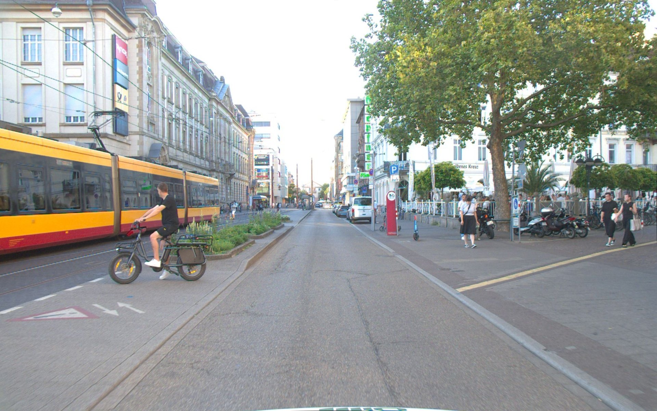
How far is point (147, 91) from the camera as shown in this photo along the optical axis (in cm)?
5248

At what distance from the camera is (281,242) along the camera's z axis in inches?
894

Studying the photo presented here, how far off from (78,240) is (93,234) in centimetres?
114

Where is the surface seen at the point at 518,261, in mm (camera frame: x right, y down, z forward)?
(4821, 1471, 14385)

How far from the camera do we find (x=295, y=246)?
68.0 ft

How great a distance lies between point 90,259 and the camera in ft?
51.2

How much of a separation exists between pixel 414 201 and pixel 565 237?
22.3 metres

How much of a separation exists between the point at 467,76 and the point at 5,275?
1566 centimetres

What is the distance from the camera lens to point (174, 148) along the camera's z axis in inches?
2505

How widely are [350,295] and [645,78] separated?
17.5 metres

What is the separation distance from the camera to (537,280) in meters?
10.9

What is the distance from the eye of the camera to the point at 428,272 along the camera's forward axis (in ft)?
42.8

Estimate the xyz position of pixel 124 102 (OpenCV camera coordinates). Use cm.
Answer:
(-1864, -842, 4912)

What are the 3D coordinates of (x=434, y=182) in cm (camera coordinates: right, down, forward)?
(649, -124, 3576)

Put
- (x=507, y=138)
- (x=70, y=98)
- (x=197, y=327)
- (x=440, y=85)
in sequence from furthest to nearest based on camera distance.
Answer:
(x=70, y=98) > (x=507, y=138) > (x=440, y=85) > (x=197, y=327)

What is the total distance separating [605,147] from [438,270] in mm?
57987

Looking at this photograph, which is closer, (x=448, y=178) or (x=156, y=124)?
(x=448, y=178)

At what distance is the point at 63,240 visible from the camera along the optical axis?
55.6 feet

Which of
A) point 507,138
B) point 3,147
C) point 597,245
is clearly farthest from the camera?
point 507,138

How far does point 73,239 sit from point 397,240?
12.6m

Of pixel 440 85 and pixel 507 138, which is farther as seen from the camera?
pixel 507 138

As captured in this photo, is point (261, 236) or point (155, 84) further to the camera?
point (155, 84)

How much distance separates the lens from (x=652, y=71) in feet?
66.7
